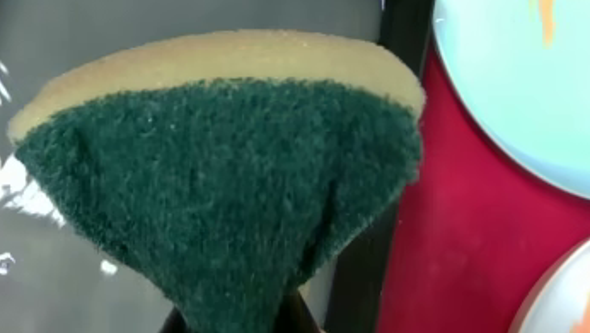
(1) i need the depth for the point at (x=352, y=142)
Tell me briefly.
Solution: Looks like 7.1 cm.
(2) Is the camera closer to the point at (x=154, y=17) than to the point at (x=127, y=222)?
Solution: Nope.
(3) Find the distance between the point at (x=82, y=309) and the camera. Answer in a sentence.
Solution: I'd say 22.0 cm.
